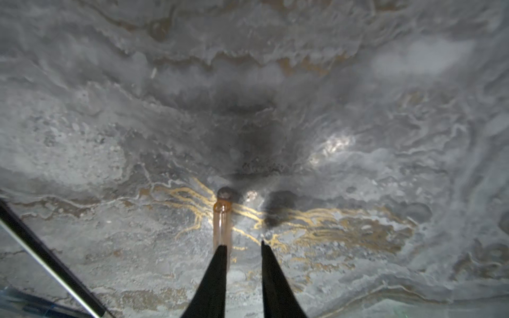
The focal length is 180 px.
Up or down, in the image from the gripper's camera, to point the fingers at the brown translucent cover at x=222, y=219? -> up
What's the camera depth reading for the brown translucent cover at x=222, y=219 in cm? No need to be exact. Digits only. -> 10
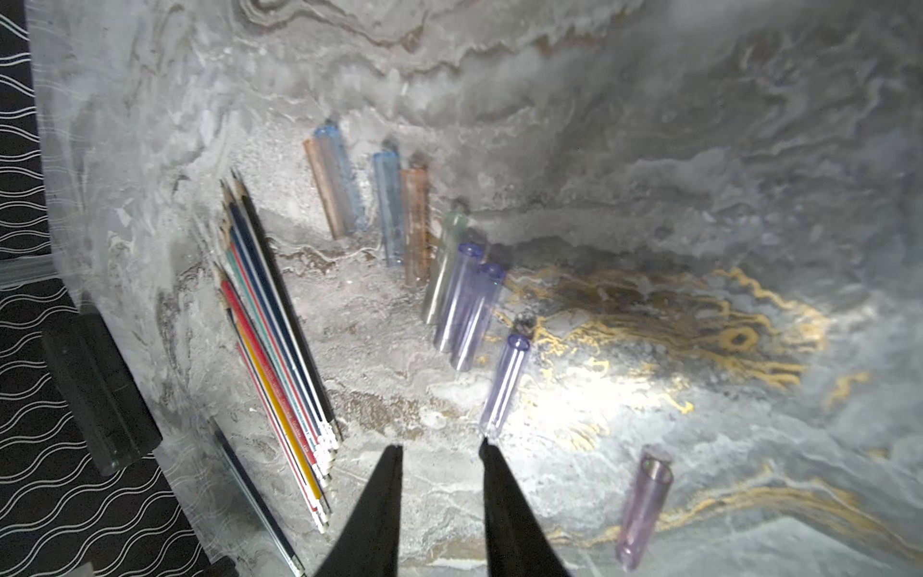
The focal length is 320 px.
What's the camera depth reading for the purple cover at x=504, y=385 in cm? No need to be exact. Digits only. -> 14
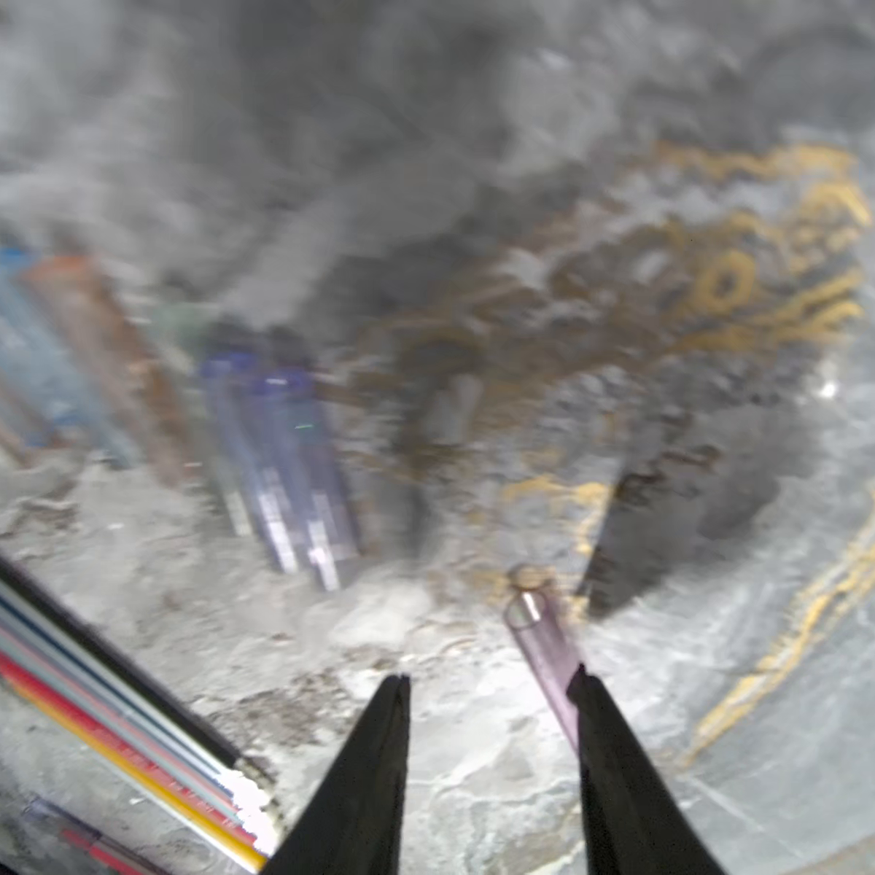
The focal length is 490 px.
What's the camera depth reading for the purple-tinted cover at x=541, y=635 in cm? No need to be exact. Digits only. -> 11
